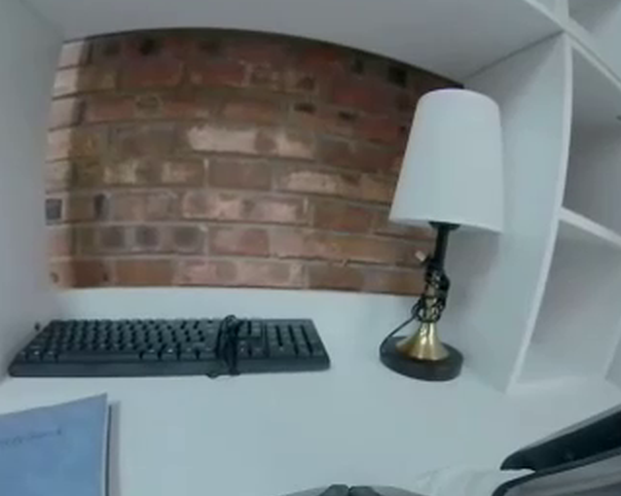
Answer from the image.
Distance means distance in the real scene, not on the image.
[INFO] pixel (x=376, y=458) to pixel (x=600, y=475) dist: 7.7 in
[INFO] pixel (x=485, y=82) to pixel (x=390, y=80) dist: 7.1 in
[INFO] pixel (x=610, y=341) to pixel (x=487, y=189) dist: 16.0 in
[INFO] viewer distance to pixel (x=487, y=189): 13.1 in
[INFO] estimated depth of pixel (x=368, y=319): 20.2 in
